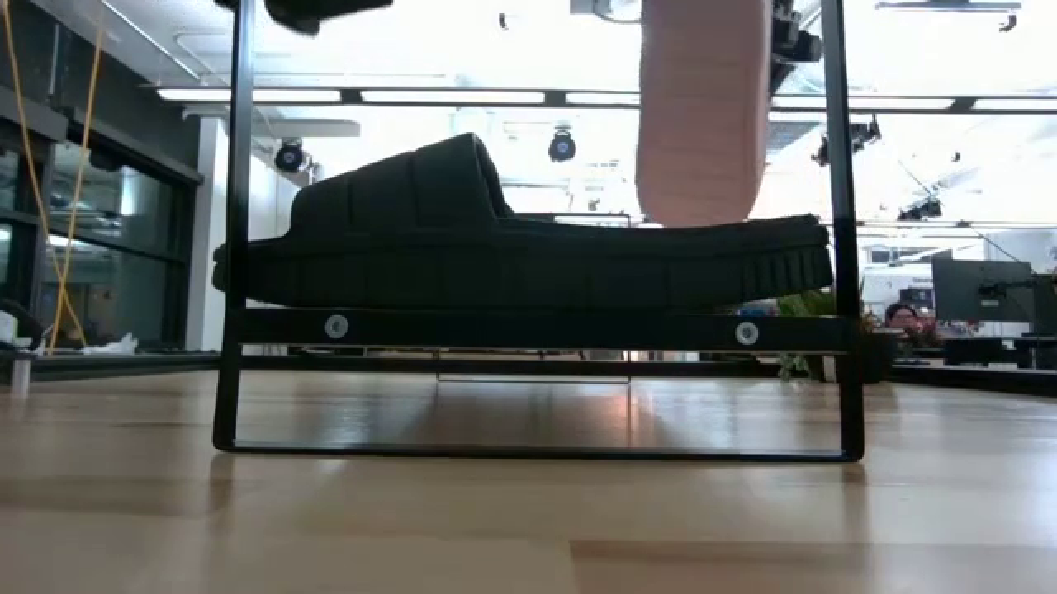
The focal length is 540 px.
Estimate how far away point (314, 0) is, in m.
0.354
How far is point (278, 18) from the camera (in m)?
0.384
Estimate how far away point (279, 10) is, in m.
0.378
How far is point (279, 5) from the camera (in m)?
0.370
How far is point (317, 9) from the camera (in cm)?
35.5
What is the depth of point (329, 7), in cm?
35.4
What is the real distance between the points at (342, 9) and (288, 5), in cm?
4.2
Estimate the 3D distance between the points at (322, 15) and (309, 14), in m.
0.009
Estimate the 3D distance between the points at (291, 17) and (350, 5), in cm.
4.4
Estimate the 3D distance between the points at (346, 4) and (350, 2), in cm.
0.4
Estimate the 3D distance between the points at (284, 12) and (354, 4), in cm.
8.1
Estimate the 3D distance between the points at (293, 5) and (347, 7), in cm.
3.9
